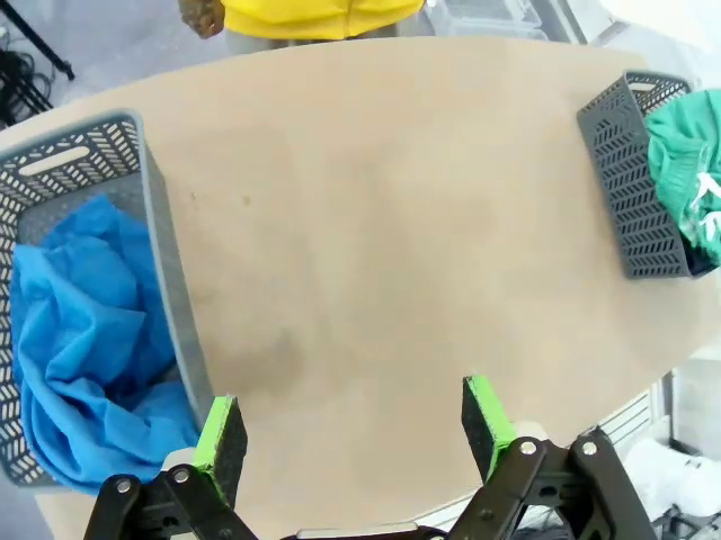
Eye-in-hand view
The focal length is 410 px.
* **the blue-filled basket @ x=159, y=258 depth estimate:** 28.5 centimetres
* **foreground pick, point x=62, y=36 vs point x=305, y=282:** Point x=305, y=282
* **farther from lens, point x=179, y=151 or point x=588, y=200:** Point x=588, y=200
* **depth of point x=206, y=88:** 42.8 centimetres
* **point x=504, y=500 camera range:** 7.6 centimetres
* **point x=41, y=81 depth value:** 114.6 centimetres
